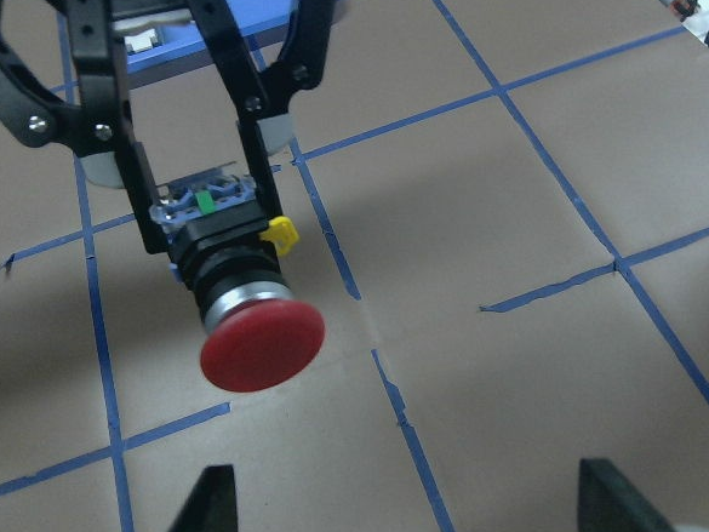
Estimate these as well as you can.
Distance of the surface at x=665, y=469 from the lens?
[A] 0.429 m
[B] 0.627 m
A
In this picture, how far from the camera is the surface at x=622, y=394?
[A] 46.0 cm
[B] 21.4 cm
A
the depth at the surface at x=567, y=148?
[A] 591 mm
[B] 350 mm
A
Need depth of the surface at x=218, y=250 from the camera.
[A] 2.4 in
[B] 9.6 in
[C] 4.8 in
B
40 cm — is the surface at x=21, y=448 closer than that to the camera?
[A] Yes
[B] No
B
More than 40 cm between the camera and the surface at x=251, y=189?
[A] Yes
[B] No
B
